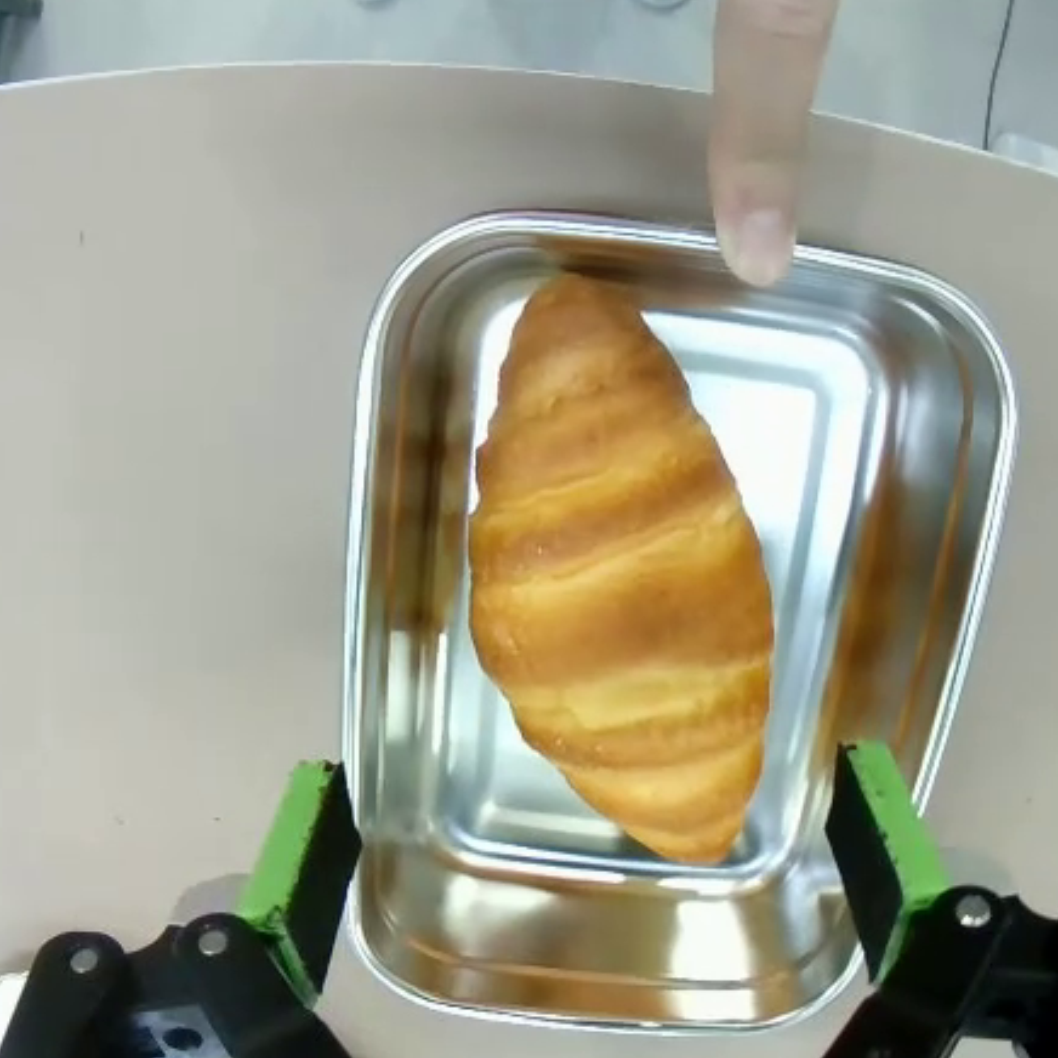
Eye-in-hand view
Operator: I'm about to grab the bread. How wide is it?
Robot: Approximately 0.059 m.
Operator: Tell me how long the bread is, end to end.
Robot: Approximately 0.115 m.
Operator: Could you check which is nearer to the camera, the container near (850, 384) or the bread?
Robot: The bread.
